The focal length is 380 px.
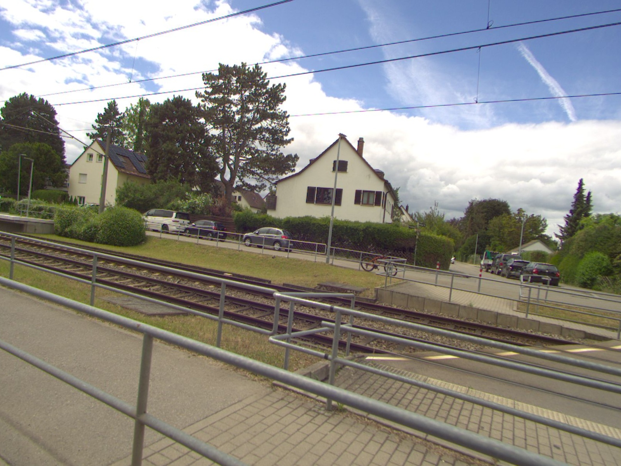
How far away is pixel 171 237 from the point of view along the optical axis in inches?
1062

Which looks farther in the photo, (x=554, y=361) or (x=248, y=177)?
(x=248, y=177)

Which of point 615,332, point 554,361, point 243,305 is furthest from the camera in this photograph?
point 615,332

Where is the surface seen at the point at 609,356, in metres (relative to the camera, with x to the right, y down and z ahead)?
(6.23, 2.48, 8.27)

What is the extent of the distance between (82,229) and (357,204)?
21.4 metres

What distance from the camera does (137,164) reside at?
53.5 meters

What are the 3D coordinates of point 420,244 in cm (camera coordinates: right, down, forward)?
(717, 76, 2542)

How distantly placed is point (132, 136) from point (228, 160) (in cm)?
4030

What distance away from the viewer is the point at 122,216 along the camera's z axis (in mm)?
22868

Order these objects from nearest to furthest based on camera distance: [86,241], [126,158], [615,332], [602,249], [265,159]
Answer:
1. [615,332]
2. [86,241]
3. [602,249]
4. [265,159]
5. [126,158]

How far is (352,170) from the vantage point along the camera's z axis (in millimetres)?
34140

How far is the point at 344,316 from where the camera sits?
10.1m

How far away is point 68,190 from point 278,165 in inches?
1166

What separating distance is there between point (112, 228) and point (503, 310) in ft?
67.8

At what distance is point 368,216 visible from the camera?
110 feet

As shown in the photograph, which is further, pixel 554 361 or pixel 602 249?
pixel 602 249

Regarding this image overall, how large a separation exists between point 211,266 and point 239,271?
68.9 inches

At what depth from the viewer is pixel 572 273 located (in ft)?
93.0

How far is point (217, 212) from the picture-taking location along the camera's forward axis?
32803 mm

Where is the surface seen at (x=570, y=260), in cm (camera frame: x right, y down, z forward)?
(1945, 203, 2971)

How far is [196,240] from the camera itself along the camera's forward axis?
87.2ft

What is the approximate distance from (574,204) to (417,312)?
5468 centimetres

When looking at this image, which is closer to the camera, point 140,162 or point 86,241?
point 86,241
